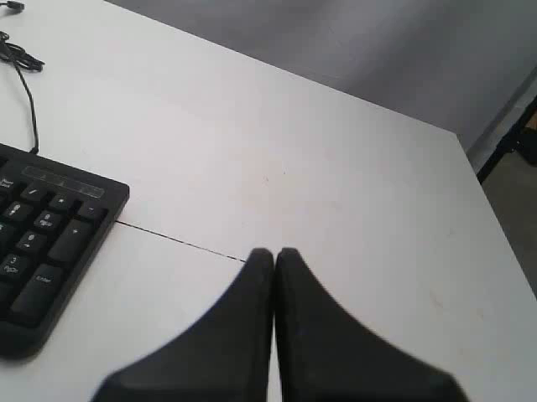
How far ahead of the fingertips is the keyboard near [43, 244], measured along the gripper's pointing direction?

0.130 metres.

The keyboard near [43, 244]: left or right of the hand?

Left.

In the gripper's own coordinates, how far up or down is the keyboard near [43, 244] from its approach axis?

0.052 metres down.

